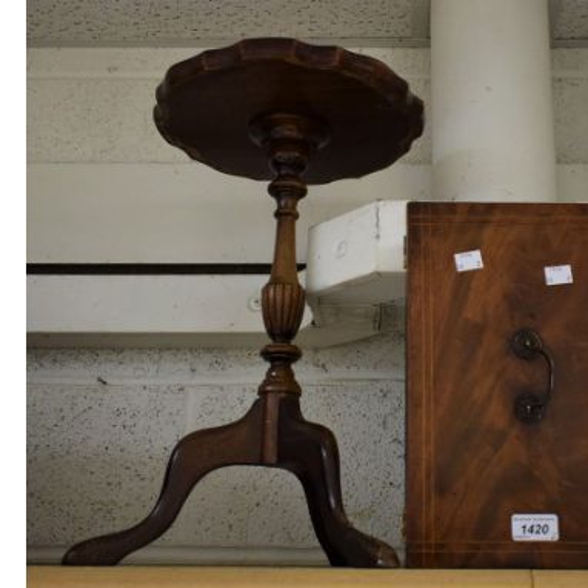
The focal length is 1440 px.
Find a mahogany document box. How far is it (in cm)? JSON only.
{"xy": [527, 390], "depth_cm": 138.8}
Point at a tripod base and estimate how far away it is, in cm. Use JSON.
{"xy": [245, 450], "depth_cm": 146.6}
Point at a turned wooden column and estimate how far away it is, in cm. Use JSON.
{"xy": [283, 271], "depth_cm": 152.5}
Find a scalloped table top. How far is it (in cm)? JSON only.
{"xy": [287, 88], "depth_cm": 145.3}
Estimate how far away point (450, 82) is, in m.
1.86
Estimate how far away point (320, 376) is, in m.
1.90
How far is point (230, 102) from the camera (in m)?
1.49
